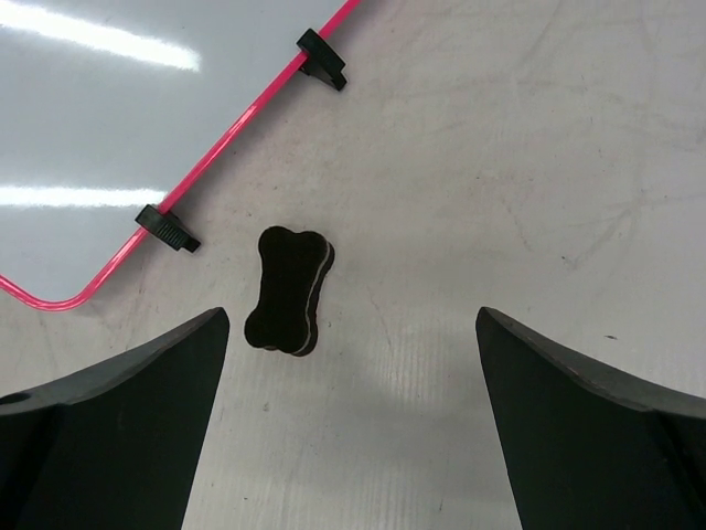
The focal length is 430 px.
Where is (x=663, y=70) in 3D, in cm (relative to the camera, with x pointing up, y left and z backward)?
(11.6, -17.9, -24.7)

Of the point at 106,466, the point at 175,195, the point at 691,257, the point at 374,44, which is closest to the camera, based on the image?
the point at 106,466

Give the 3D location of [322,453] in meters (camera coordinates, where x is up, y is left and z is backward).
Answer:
(-0.099, 0.017, -0.232)

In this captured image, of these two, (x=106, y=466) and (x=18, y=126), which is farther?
(x=18, y=126)

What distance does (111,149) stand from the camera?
25.6 centimetres

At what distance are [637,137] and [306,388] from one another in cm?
23.4

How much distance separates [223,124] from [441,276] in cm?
16.5

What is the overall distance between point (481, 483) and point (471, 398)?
0.133 feet

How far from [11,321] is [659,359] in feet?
1.332

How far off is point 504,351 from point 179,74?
0.247 metres

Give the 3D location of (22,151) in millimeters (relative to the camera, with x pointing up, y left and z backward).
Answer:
(68, 191, -245)

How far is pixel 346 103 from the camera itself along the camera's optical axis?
0.289 meters

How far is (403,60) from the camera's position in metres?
0.289

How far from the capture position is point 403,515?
0.216 meters

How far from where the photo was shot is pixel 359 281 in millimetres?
253

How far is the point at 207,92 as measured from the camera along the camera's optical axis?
0.869 feet

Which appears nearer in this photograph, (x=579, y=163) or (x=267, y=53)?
(x=579, y=163)

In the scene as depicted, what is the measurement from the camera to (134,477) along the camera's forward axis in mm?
89

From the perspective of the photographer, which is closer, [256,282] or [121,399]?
[121,399]

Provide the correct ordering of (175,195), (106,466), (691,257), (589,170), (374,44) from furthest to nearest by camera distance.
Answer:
(374,44) > (175,195) > (589,170) > (691,257) > (106,466)

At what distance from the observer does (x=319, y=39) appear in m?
0.268

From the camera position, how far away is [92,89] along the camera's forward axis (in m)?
0.249

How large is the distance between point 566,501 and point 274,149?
260 mm
